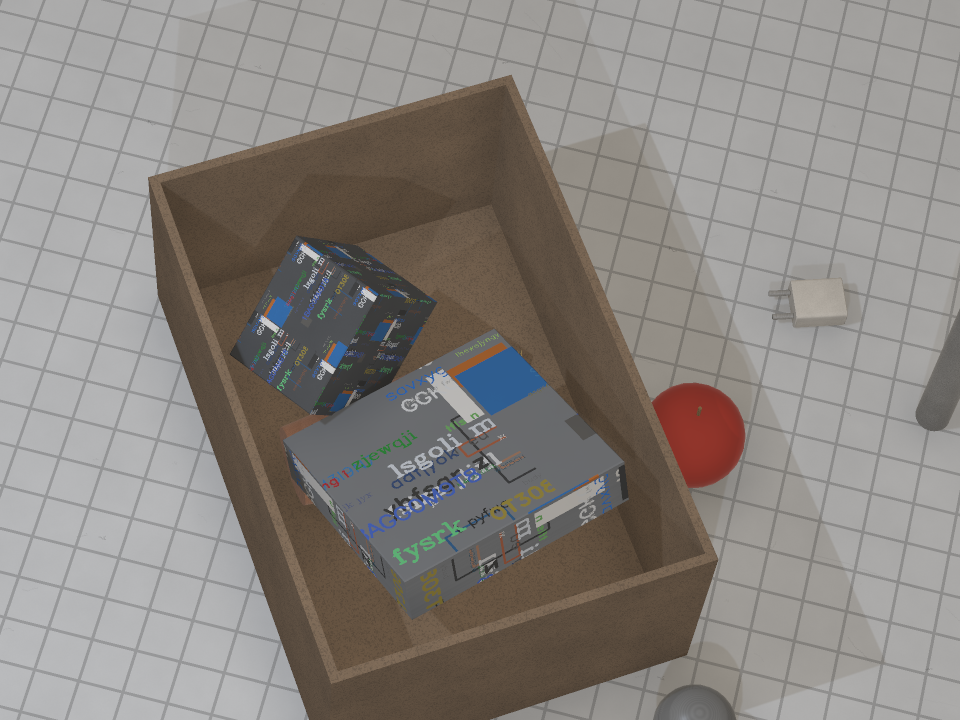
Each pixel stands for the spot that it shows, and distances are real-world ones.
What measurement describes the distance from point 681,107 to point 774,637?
1.402ft

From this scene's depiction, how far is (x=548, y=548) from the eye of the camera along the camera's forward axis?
2102 mm

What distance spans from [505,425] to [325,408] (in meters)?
0.120

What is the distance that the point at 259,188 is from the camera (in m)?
2.077

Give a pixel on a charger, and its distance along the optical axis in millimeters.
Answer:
(814, 302), 2183 millimeters

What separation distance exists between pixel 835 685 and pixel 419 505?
0.337m

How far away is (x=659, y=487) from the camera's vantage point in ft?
6.522

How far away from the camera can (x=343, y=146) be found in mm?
2067

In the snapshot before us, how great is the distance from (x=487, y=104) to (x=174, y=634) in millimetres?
422

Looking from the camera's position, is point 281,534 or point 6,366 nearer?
point 281,534

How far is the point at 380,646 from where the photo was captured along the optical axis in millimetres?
2062

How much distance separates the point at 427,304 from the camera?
2028 mm

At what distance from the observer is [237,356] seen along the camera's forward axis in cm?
200.9

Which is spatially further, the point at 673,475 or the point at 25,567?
the point at 25,567

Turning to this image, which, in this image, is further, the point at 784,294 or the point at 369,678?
the point at 784,294

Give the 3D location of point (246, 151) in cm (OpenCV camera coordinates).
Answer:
(-15.7, -14.0, 203.7)

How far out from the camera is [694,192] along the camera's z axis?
2.239 m

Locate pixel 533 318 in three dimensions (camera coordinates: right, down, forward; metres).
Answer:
(0.039, -0.030, 2.181)
